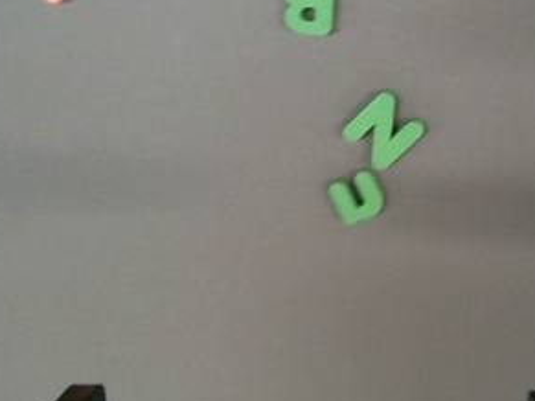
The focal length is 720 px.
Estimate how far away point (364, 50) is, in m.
0.353
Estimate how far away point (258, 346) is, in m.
0.406
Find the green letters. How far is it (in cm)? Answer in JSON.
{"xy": [379, 129], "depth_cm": 35.6}
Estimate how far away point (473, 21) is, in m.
0.345
